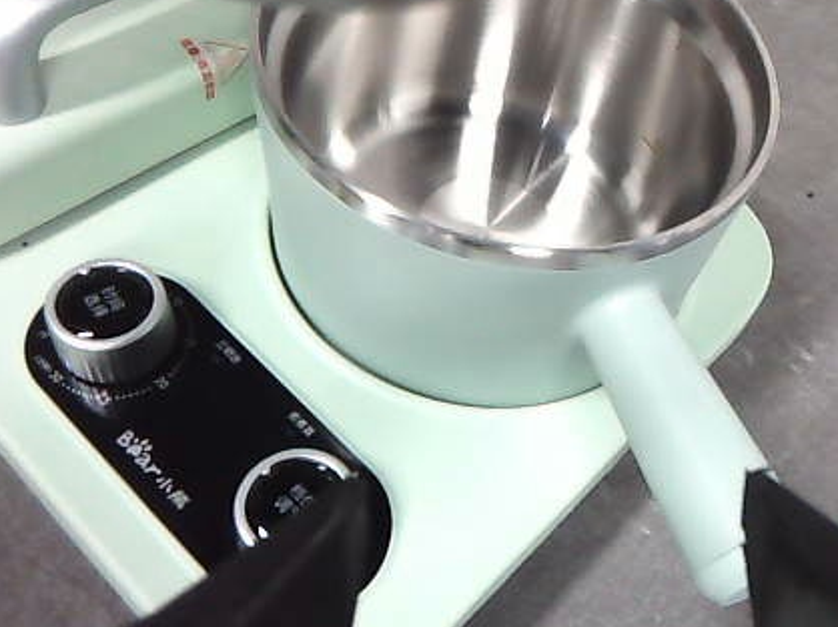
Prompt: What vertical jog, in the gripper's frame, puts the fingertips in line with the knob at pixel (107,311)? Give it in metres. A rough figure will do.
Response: For the arm to point straight at the knob at pixel (107,311), its up/down shift in gripper coordinates is 0.03 metres down.

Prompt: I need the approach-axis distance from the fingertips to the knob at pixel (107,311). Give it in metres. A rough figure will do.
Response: For the fingertips to be even with the knob at pixel (107,311), the arm must advance 0.14 metres.

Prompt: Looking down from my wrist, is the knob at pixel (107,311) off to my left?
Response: Yes.

